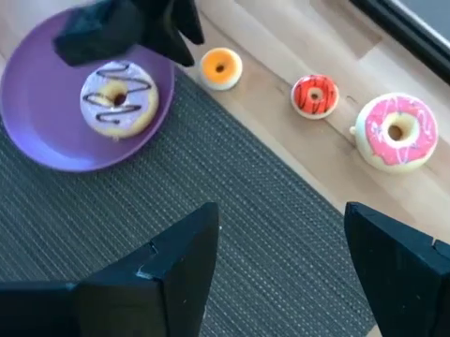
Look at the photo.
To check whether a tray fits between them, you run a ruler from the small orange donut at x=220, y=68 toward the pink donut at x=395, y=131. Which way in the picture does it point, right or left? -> right
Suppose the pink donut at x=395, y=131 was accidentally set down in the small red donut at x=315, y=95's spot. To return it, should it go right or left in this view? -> right
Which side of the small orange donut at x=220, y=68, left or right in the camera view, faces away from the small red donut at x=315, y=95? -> left
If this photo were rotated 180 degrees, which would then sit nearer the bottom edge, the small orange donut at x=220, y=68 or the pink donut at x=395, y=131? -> the small orange donut
